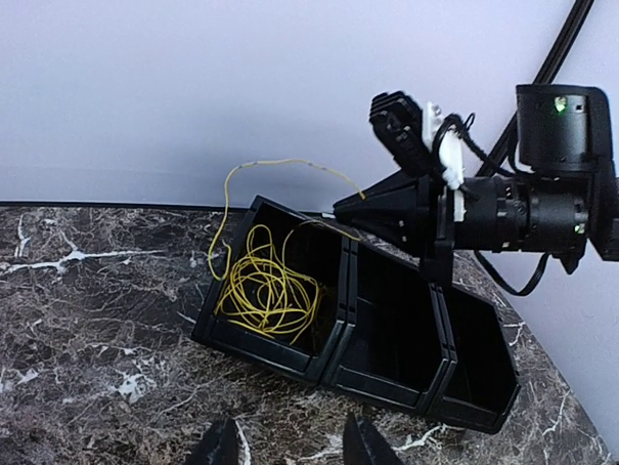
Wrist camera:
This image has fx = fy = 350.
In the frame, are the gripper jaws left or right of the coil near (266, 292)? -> right
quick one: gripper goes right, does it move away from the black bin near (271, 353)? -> Yep.
